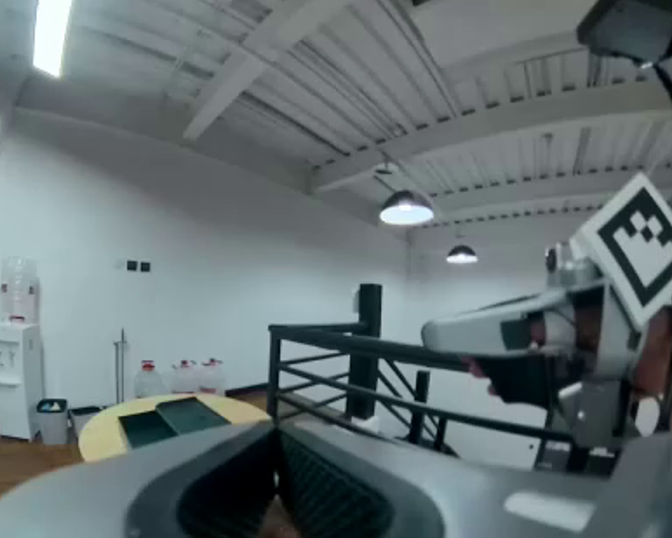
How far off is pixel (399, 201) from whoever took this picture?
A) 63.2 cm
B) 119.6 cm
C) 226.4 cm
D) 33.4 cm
C)

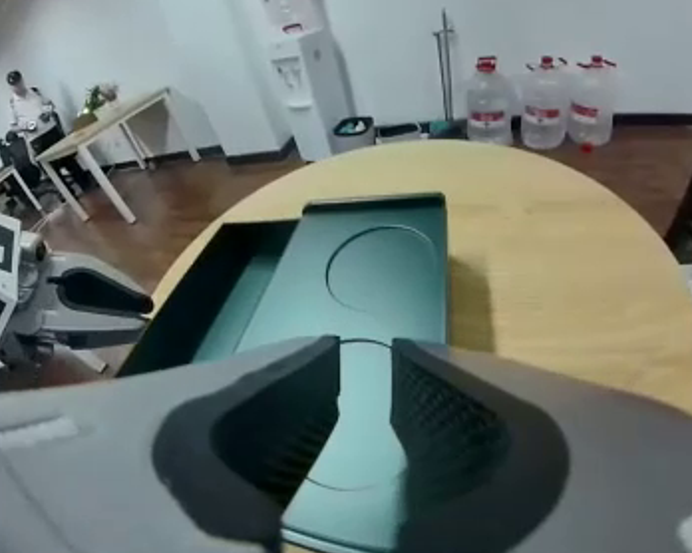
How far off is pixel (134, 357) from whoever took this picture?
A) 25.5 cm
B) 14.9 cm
A)

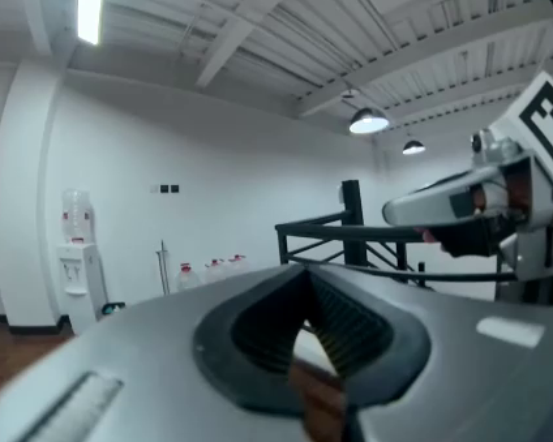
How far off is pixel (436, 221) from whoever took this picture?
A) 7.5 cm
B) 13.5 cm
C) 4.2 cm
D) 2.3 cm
B)

